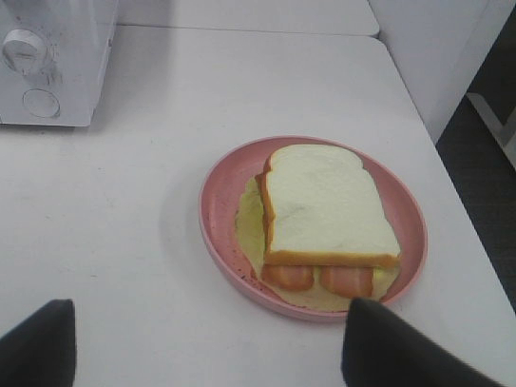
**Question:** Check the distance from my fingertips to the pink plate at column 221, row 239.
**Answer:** 312 mm

